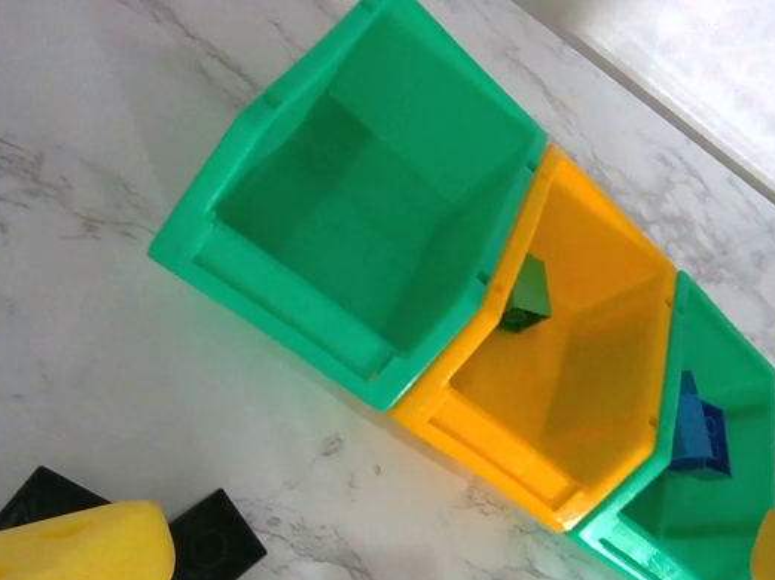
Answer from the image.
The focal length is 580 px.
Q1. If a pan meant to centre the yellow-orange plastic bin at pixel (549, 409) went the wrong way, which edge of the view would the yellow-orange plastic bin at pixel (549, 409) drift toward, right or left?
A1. right

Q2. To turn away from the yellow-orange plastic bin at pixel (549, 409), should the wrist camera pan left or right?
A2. left

